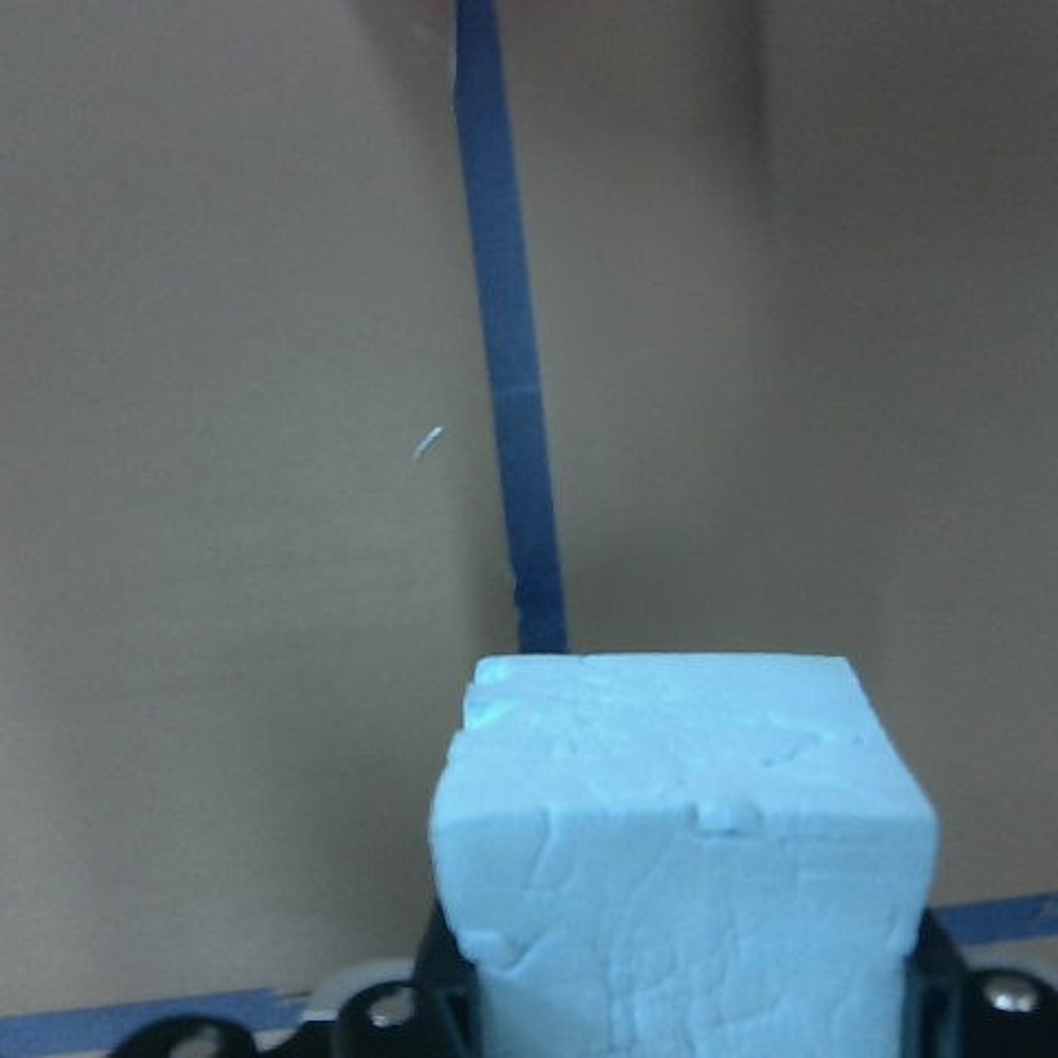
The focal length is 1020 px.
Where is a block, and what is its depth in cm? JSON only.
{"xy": [682, 843], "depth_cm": 11.7}
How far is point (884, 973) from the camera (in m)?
0.12
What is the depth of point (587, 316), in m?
0.20
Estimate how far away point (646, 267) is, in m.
0.20
